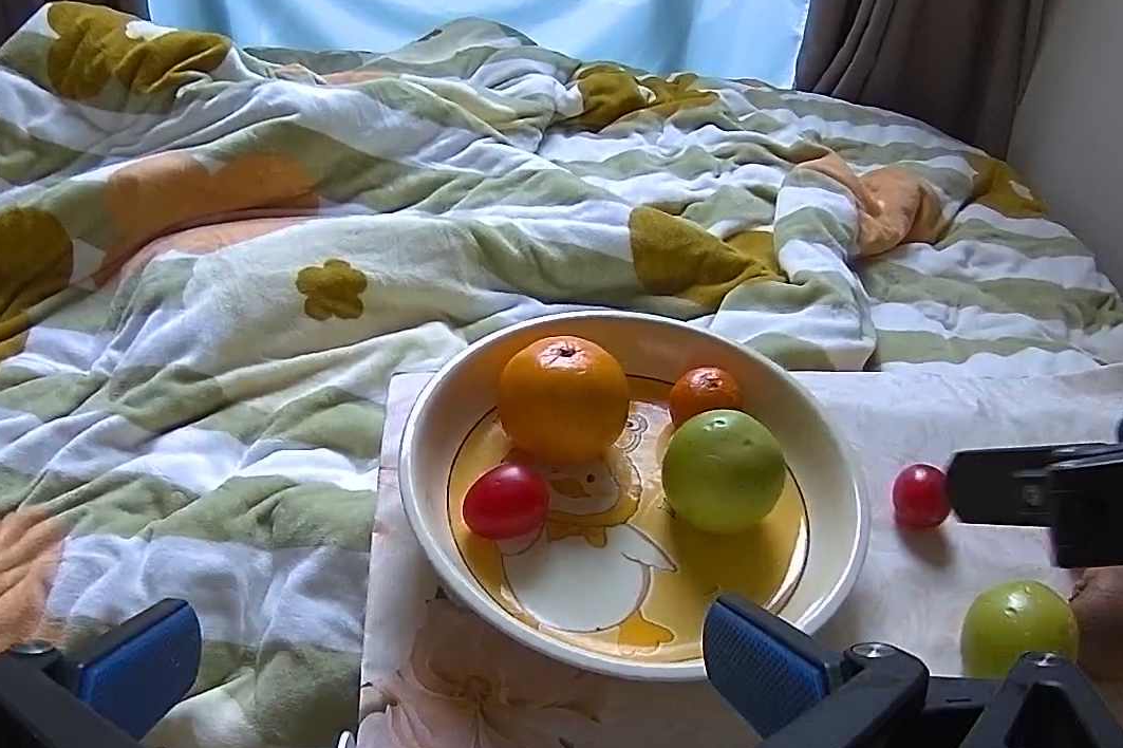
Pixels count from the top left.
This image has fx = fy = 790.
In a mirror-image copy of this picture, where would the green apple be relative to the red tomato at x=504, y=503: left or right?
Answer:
Left.
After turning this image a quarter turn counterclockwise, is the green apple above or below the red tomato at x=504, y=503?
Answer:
Above.
